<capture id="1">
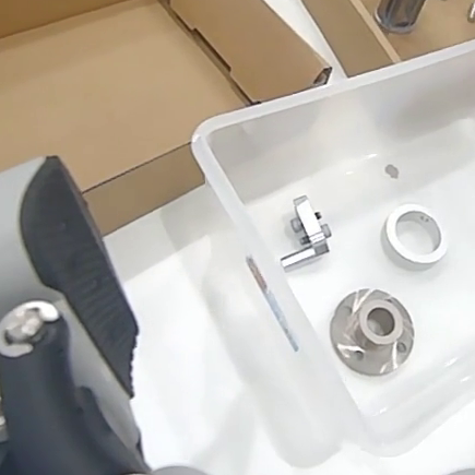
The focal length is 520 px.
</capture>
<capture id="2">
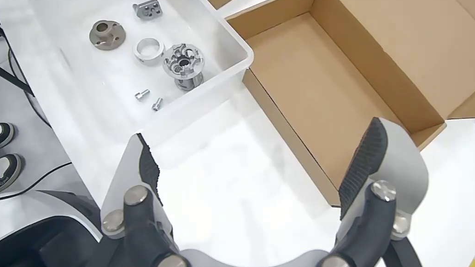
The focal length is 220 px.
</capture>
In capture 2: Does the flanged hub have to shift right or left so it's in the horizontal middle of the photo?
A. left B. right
B.
